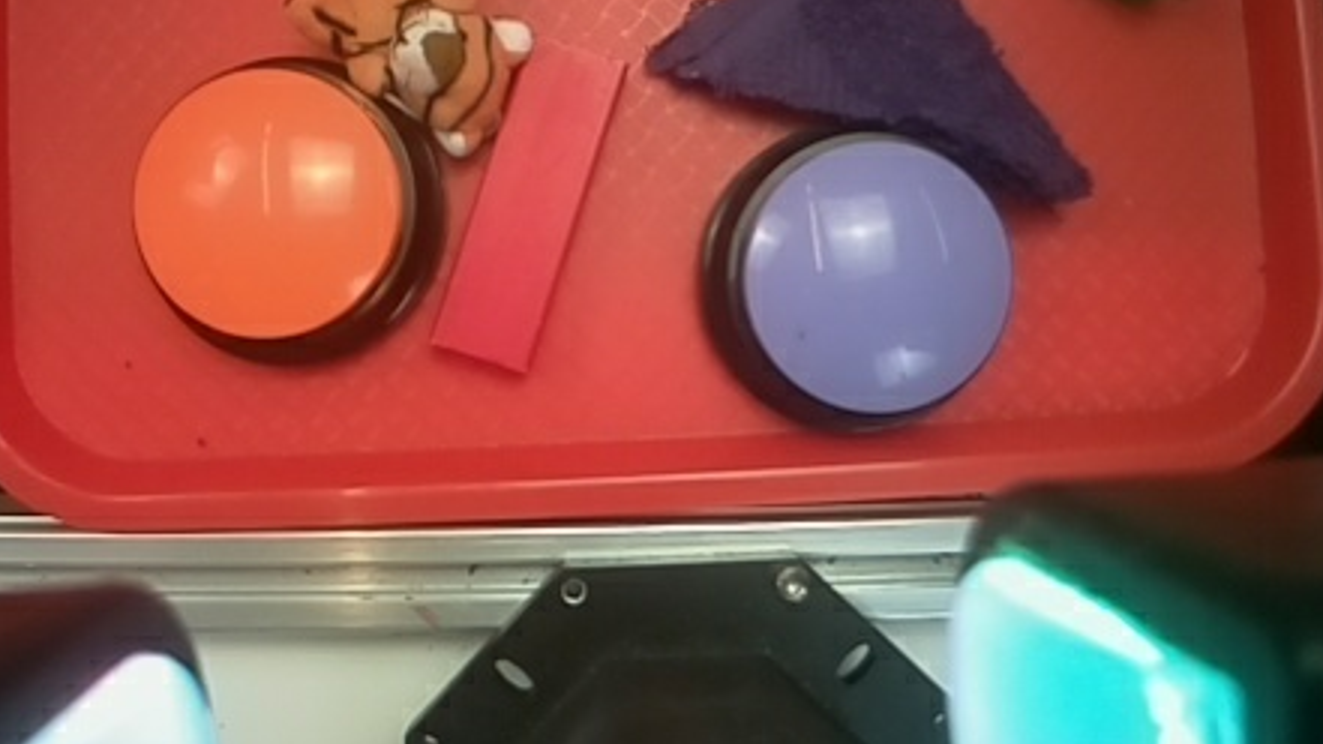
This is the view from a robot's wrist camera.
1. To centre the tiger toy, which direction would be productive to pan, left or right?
Left
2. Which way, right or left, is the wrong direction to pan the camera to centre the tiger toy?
Right
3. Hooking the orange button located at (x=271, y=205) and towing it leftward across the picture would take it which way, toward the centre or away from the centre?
Away from the centre
